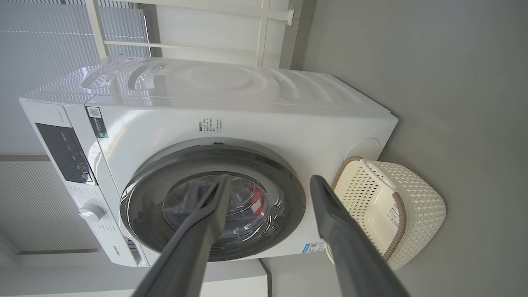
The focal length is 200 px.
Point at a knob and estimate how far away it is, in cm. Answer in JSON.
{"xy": [91, 212], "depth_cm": 51.3}
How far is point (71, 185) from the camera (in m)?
0.483
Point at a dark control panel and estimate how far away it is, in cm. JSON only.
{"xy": [65, 152], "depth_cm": 43.1}
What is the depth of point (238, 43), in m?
1.259
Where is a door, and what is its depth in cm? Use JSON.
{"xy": [289, 197], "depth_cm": 55.6}
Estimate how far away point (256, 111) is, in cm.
44.7
